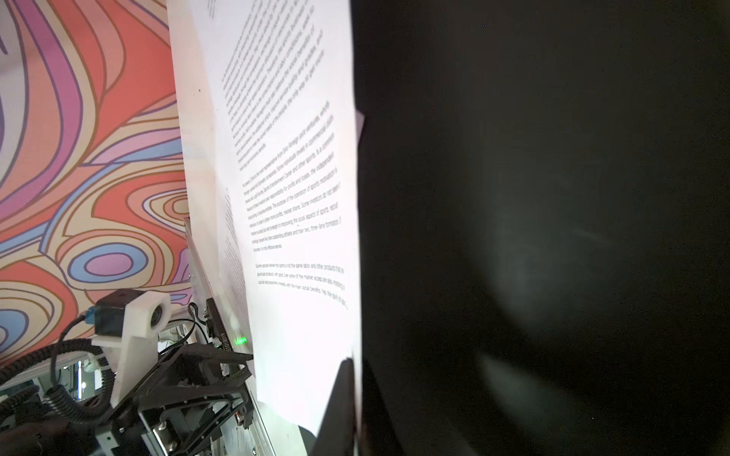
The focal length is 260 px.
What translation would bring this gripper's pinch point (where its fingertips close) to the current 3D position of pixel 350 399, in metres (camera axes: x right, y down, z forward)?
(0.001, -0.005, -0.022)

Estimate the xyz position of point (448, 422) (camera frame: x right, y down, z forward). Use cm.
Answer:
(3.4, 6.5, 9.0)

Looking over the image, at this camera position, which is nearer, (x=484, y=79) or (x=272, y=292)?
(x=484, y=79)

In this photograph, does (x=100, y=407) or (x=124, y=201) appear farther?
(x=124, y=201)

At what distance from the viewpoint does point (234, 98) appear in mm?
174

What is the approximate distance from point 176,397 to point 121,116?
0.44 m

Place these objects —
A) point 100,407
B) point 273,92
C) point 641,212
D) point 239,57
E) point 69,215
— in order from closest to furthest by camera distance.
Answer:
1. point 641,212
2. point 273,92
3. point 239,57
4. point 100,407
5. point 69,215

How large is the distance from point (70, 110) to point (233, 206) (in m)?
0.38

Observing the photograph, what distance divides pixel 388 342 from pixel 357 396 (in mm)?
37

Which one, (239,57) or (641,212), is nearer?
(641,212)

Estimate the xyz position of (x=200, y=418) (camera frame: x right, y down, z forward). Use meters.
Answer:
(-0.142, 0.168, 0.240)

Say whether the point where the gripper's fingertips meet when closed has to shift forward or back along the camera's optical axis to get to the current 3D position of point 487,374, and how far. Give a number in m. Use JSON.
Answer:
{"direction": "back", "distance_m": 0.019}

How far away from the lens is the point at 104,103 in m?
0.40

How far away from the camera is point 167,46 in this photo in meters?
0.41

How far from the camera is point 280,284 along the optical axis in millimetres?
163

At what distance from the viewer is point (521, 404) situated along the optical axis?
7.0 centimetres

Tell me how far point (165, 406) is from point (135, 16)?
1.585 feet

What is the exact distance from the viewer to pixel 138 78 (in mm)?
408

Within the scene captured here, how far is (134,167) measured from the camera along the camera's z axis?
0.47 metres

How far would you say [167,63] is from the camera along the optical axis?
0.42 meters

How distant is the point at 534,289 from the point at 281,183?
0.11 metres

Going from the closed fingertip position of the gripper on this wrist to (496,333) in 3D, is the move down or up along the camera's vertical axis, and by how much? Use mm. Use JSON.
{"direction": "up", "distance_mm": 23}

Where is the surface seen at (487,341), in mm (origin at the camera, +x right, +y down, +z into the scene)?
(39, 31, 74)

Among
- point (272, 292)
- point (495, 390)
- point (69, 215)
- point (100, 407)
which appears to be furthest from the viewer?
point (69, 215)

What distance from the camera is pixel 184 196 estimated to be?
0.55m

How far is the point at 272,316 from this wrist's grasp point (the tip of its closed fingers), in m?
0.12

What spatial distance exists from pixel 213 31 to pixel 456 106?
21.8 centimetres
